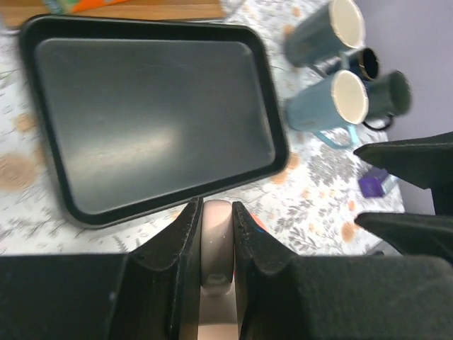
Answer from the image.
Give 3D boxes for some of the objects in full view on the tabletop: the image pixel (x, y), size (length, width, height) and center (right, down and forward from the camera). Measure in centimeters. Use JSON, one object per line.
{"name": "black baking tray", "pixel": [136, 118], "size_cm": [33.6, 23.9, 2.0], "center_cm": [-6.1, -8.1, 38.2]}

